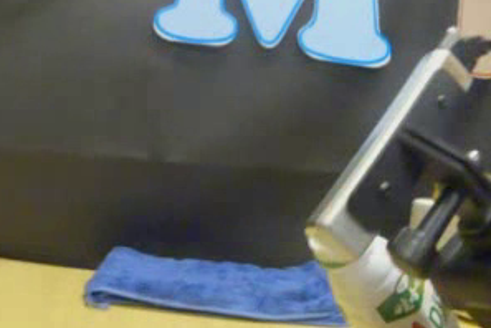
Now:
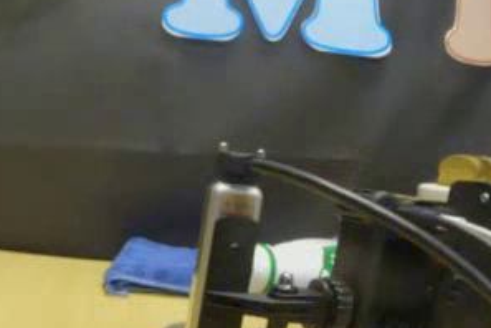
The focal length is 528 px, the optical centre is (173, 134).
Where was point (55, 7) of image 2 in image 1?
[45, 6]
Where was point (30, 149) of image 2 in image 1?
[14, 153]
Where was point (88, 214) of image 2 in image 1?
[72, 221]
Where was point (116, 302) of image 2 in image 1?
[96, 314]
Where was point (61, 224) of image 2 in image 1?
[45, 231]
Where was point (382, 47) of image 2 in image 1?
[381, 57]
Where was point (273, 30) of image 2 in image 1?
[269, 36]
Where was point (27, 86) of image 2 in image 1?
[13, 88]
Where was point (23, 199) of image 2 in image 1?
[6, 204]
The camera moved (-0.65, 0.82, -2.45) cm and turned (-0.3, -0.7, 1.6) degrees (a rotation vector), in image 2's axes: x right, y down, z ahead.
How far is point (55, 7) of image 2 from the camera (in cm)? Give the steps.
In image 1: (45, 6)
Lens distortion: too large to triangulate
Estimated depth ~ 76.6 cm
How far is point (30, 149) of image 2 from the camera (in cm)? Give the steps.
In image 1: (14, 153)
Lens distortion: too large to triangulate
Estimated depth ~ 75.7 cm
